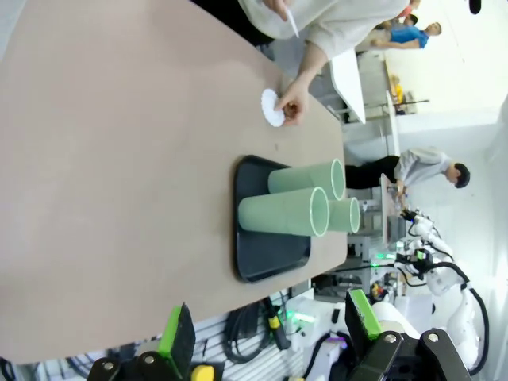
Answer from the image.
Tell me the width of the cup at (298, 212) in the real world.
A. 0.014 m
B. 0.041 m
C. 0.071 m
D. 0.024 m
C
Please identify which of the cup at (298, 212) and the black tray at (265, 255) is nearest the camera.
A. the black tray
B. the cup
B
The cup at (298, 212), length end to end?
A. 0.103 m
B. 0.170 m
B
